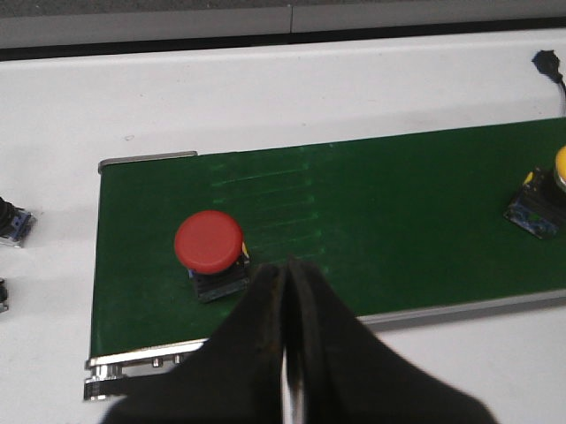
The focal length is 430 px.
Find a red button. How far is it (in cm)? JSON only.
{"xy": [209, 238], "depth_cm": 26.8}
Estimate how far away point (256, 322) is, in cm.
8.5
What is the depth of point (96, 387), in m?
0.275
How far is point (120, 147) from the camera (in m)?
0.437
